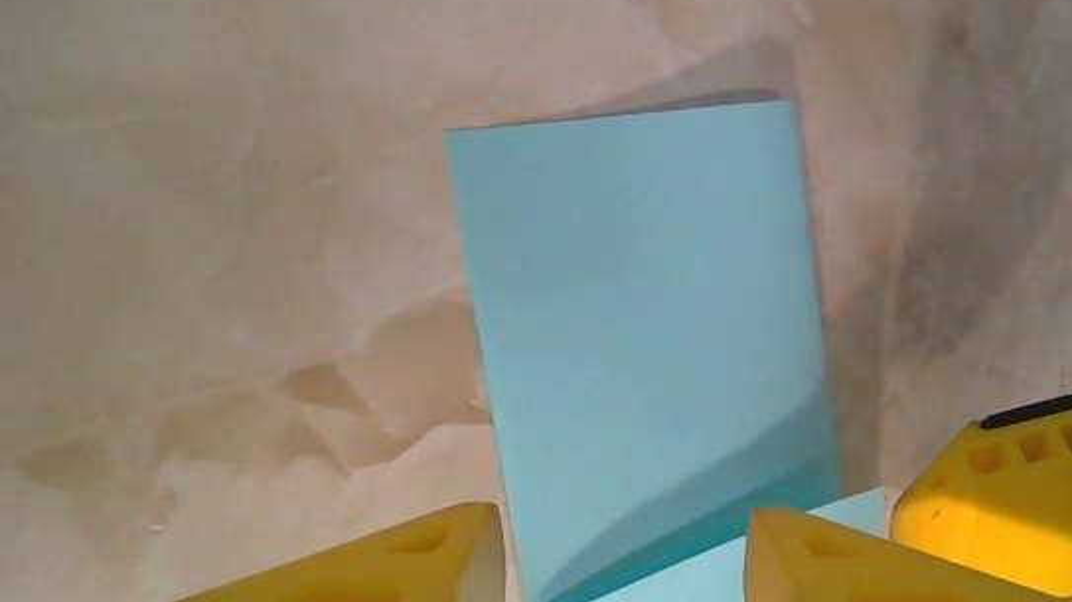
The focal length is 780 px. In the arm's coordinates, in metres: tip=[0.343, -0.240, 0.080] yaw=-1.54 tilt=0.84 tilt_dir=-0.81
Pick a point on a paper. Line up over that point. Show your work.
Paper: pixel (638, 245)
Spot straight below the gripper: (404, 464)
Error right in the picture ≈ 0.054 m
Error up in the picture ≈ 0.043 m
Picture right, in the arm's axes = (cos(yaw), sin(yaw)) = (cos(-1.54), sin(-1.54)) = (0.031, -1.000)
Picture up, in the arm's axes = (-sin(yaw), cos(yaw)) = (1.000, 0.031)
Move = error right × picture right + error up × picture up = 0.054 × (0.031, -1.000) + 0.043 × (1.000, 0.031) = (0.045, -0.053) m
New position = tip + move = (0.343, -0.240) + (0.045, -0.053) = (0.388, -0.293) m
Length of the move = √(0.045² + (-0.053)²) = 0.070 m
Already lined up (within 0.02 m)? 0.070 ≥ 0.02, so no
